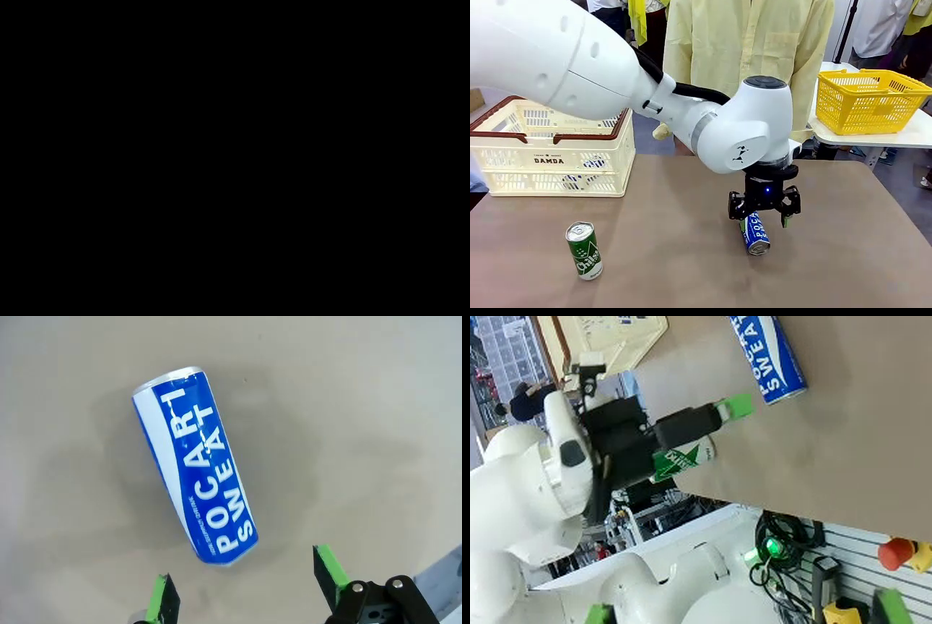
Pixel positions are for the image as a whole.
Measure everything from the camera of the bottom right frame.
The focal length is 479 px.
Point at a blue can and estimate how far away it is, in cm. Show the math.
Position in the image: (765, 348)
Edges: (744, 353), (784, 335)
Size in pixels = √((784 − 744)² + (353 − 335)²) = 44 px
Real size ≈ 4.9 cm
Depth = focal length × real size ÷ size in pixels = 479 × 4.9 ÷ 44 = 53.3 cm
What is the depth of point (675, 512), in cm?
341.7
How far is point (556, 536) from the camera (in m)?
0.495
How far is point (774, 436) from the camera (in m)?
0.647
